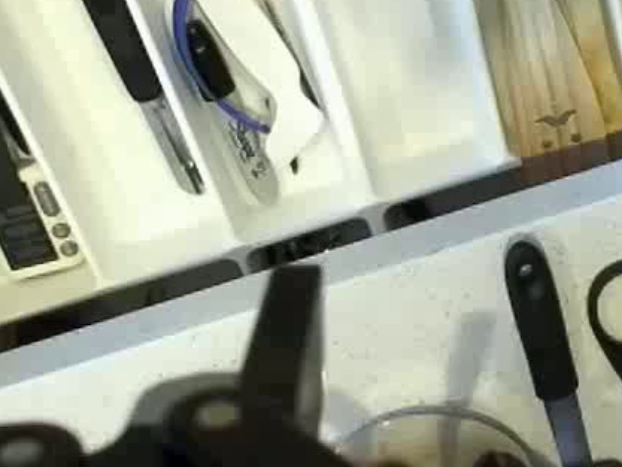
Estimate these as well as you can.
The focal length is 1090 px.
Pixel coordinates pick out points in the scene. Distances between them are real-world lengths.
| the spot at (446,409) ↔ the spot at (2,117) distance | 332mm |
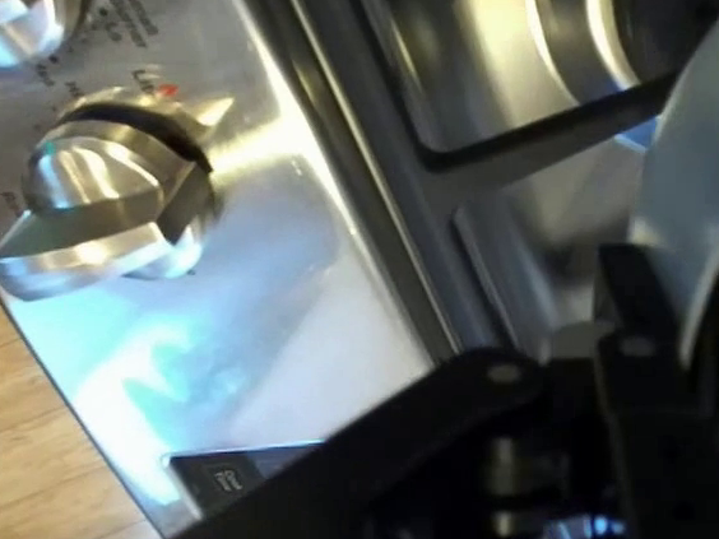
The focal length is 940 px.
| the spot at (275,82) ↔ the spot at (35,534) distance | 1658mm |
